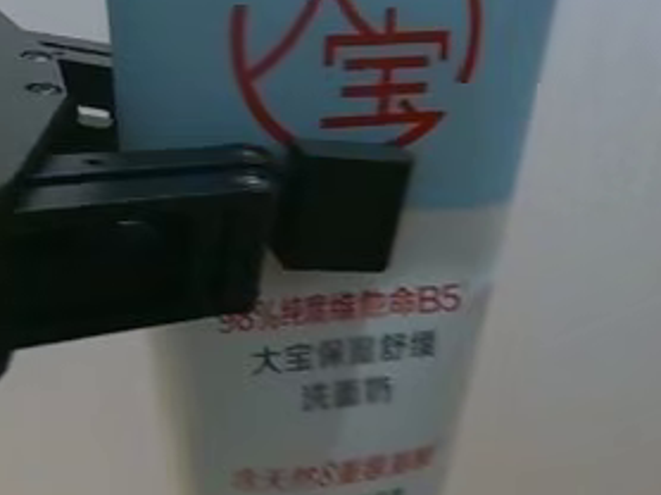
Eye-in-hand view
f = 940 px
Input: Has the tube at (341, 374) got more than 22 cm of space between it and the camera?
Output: no
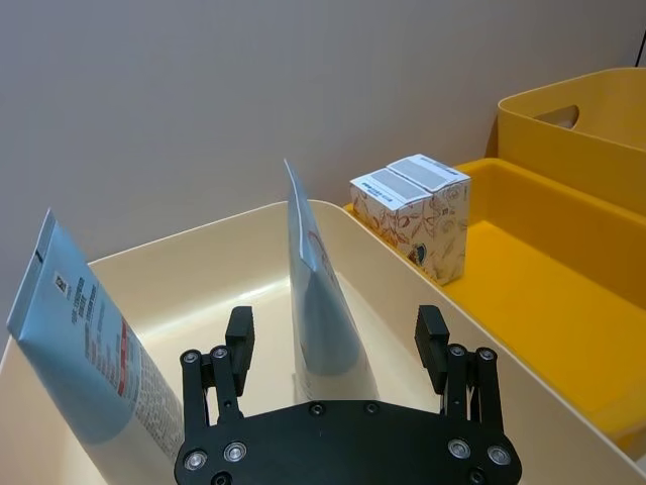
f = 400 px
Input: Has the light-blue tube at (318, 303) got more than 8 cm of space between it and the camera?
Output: yes
